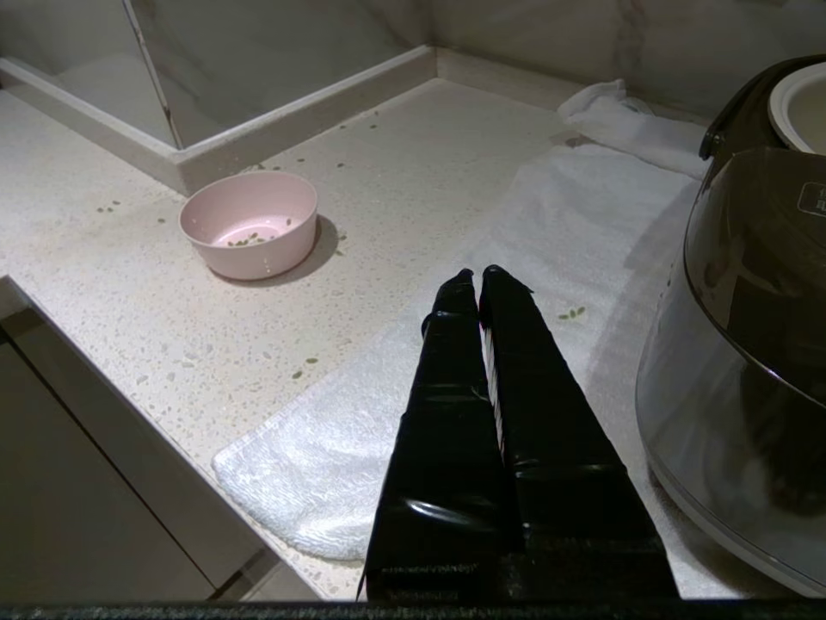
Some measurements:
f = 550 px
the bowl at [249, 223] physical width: 12 cm.
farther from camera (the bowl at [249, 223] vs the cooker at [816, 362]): The bowl.
